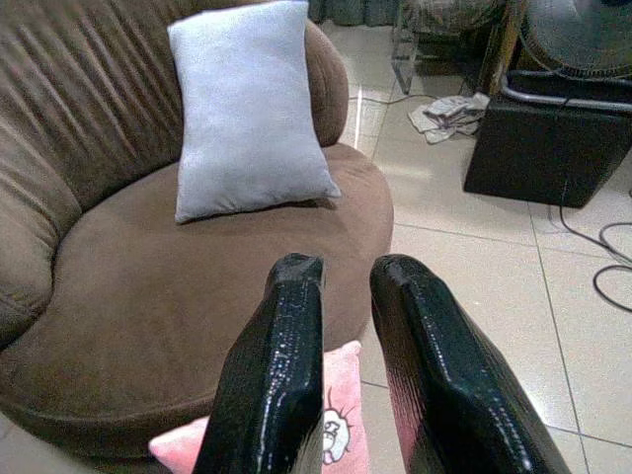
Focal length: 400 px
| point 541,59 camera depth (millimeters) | 1148 |
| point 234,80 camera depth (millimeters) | 682 |
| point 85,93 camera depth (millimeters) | 717 |
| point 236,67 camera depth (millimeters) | 688 |
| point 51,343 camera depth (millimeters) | 540 |
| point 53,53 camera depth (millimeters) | 682 |
